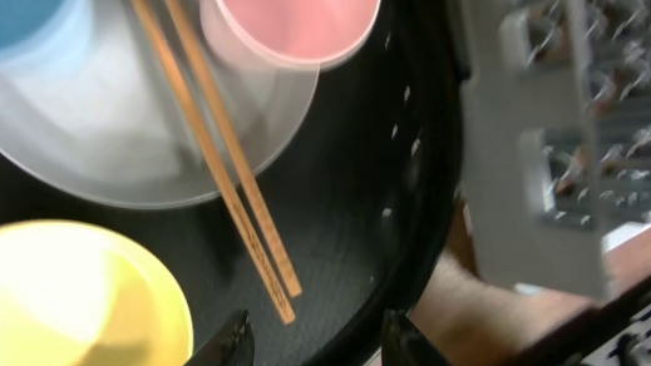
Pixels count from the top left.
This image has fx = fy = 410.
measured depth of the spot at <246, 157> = 24.1 cm
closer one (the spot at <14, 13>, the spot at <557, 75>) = the spot at <14, 13>
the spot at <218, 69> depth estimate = 23.8 cm
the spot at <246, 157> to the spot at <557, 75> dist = 18.2 cm
